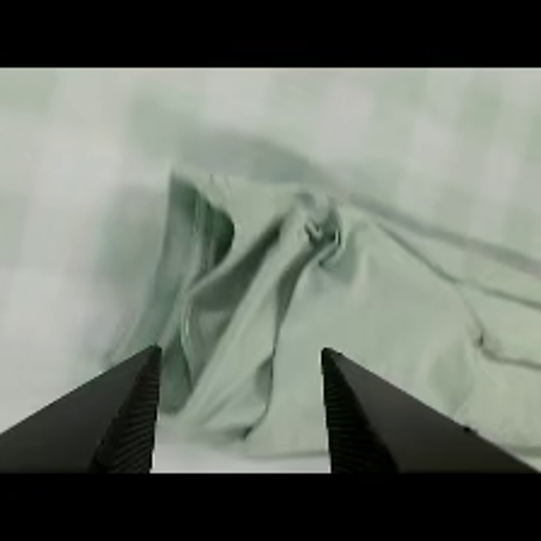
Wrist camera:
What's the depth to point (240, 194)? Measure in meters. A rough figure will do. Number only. 0.32
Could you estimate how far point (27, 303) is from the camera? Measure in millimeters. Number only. 299
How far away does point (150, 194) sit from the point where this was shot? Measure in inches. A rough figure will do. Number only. 13
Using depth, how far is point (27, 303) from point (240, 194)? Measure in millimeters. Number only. 127
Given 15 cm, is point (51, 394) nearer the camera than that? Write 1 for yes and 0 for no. 0
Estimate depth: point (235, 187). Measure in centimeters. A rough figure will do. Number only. 32
